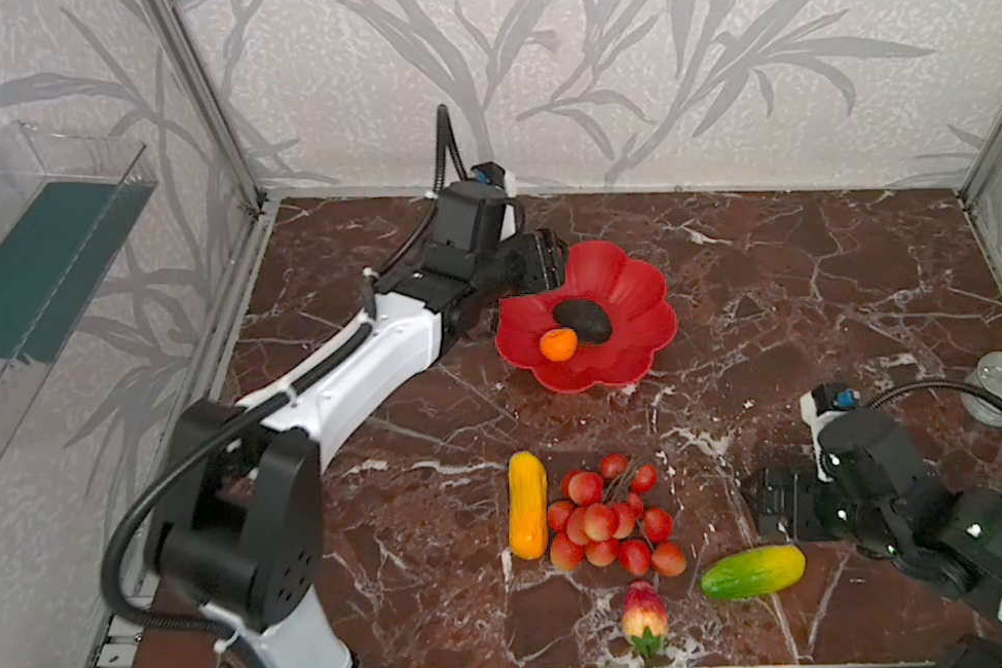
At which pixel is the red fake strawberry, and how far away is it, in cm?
(644, 617), 78.4 cm
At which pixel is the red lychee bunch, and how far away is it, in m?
(603, 518), 0.816 m
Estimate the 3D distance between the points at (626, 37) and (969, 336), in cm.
64.4
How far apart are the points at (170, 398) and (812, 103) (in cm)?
102.6
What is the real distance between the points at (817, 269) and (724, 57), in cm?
34.7
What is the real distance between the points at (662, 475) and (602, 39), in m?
0.60
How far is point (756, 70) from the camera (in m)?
1.11
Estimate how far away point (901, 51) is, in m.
1.09
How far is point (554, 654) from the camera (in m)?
0.81
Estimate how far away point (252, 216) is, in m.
1.26
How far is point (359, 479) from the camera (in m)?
0.93
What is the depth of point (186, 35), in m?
1.02
